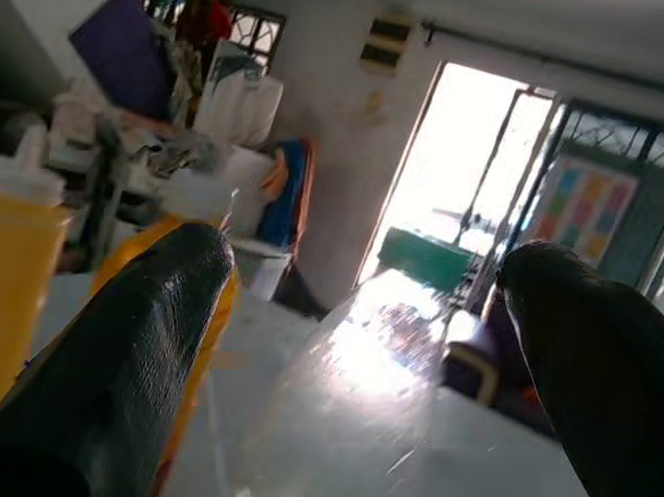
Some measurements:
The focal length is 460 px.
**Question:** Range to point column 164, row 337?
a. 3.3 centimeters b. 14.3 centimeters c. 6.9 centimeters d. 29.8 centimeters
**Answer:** c. 6.9 centimeters

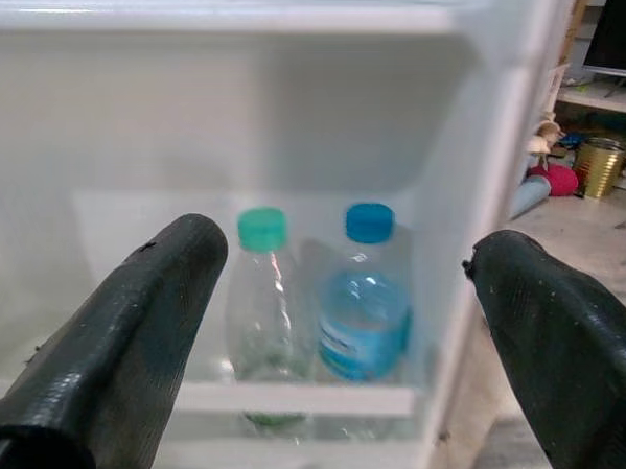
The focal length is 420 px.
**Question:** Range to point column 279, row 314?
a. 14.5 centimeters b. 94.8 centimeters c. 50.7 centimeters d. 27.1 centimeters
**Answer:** d. 27.1 centimeters

